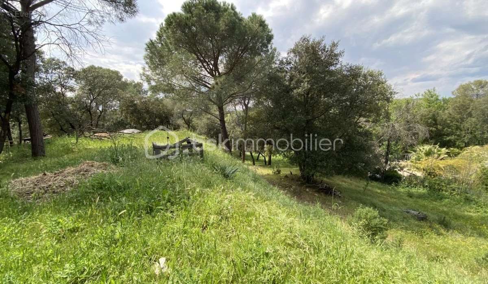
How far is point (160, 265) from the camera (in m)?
1.620
